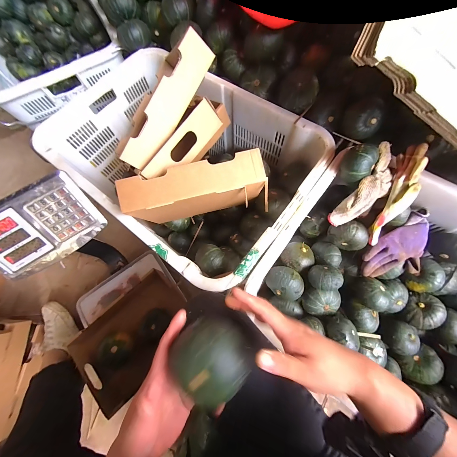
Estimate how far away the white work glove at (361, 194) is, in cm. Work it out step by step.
Edges: (390, 144), (332, 225)
Actual span: about 20.9 cm
Apparent span = sqrt((390 - 332)^2 + (225 - 144)^2) = 100 px
Focal length: about 200 px
Distance = focal length * actual span / apparent span = 200 * 20.9 / 100 = 41.8 cm
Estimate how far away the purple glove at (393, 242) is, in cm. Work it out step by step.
Edges: (414, 211), (414, 274)
Actual span: about 14.7 cm
Apparent span = 274 - 211 = 63 px
Distance = focal length * actual span / apparent span = 200 * 14.7 / 63 = 46.7 cm
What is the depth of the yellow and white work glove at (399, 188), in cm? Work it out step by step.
Edges: (412, 146), (373, 245)
Actual span: about 22.7 cm
Apparent span = sqrt((412 - 373)^2 + (245 - 146)^2) = 106 px
Distance = focal length * actual span / apparent span = 200 * 22.7 / 106 = 42.8 cm
